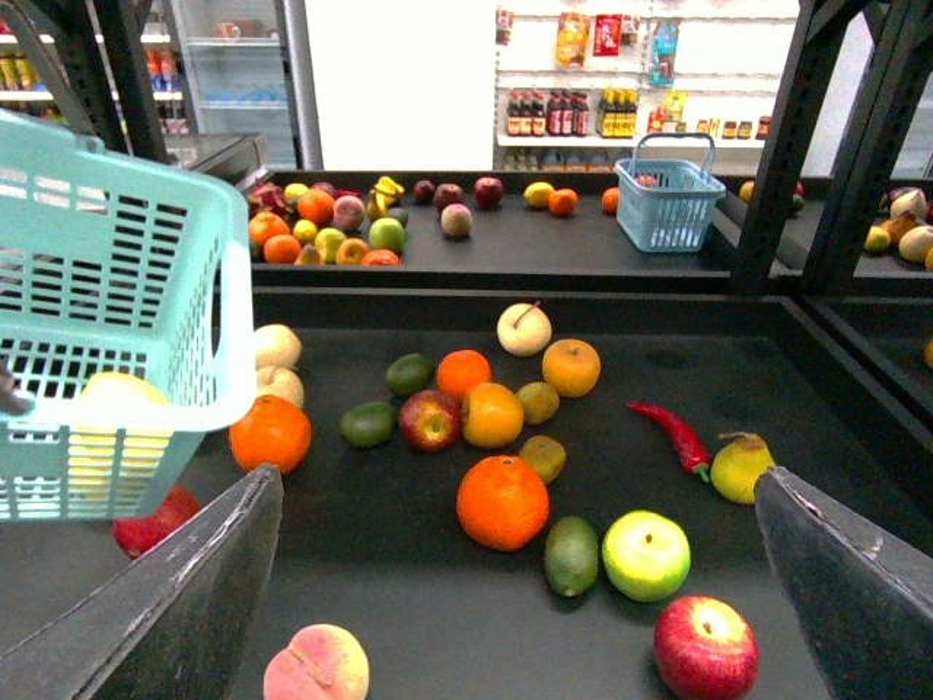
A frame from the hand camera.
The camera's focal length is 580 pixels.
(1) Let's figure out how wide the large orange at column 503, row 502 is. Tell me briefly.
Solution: Around 3.7 inches, I'd say.
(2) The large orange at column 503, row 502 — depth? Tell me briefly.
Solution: Approximately 23.1 inches.
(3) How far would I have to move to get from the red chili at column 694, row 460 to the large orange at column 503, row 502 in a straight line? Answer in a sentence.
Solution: I get 10.4 inches.
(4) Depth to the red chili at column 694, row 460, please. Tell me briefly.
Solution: Around 27.6 inches.
